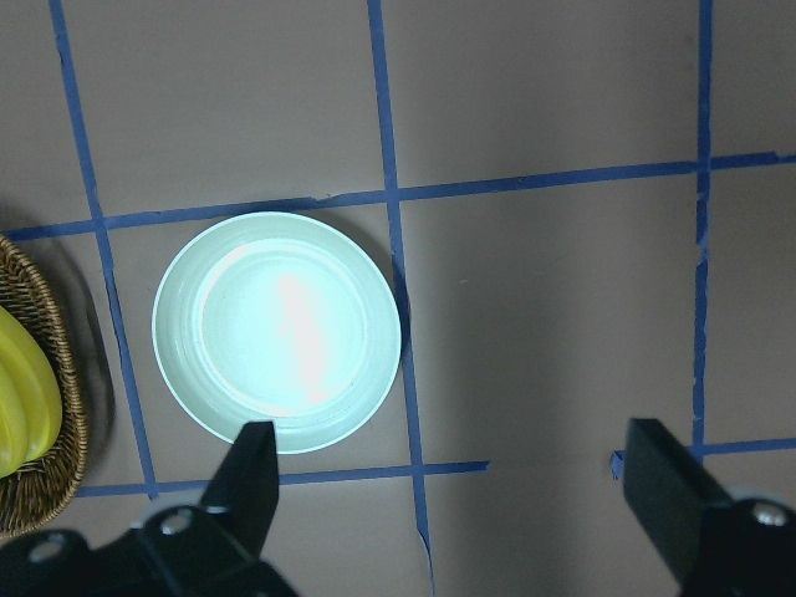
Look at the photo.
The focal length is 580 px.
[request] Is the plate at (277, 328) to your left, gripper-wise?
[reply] yes
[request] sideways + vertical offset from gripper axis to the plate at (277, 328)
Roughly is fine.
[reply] 5 inches to the left; 2 inches down
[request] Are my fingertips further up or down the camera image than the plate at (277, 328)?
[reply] down
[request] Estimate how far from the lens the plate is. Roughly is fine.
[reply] 19 inches
